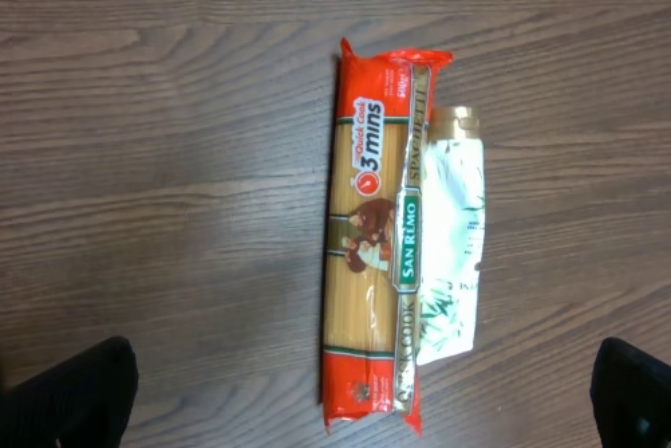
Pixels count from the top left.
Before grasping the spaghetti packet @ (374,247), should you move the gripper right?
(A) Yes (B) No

A

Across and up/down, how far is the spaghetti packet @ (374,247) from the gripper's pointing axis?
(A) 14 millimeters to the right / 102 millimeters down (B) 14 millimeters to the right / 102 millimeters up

A

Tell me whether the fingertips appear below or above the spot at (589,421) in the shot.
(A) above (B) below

A

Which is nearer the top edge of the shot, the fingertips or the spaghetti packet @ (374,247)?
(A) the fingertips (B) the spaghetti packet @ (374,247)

B

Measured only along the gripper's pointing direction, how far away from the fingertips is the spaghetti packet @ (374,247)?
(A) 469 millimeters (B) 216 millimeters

B

